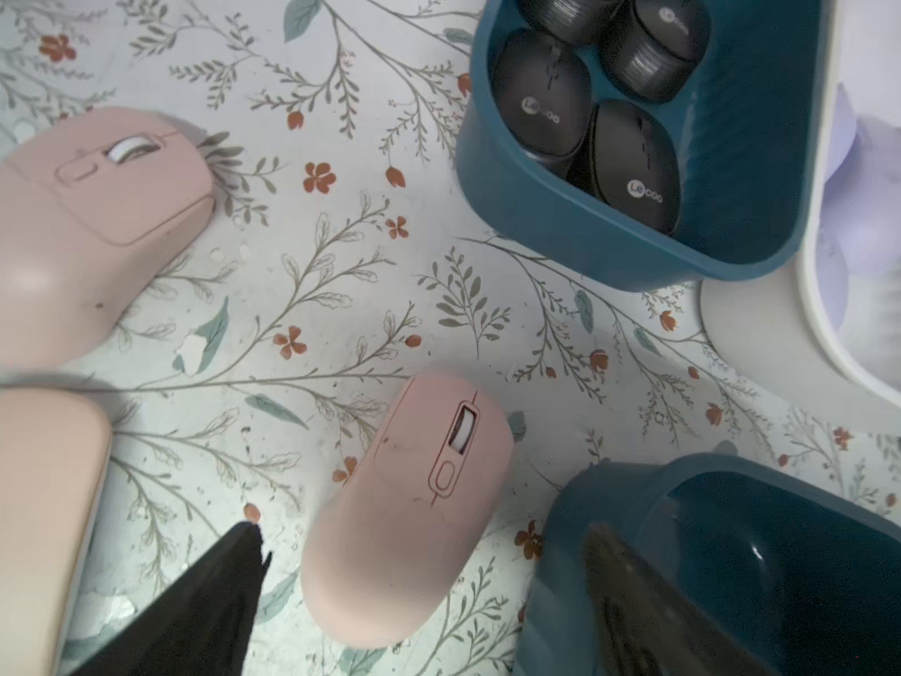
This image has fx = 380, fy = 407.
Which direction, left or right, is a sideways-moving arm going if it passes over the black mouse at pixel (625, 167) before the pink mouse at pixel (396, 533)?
left
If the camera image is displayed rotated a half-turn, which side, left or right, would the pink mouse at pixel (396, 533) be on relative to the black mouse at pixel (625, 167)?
right
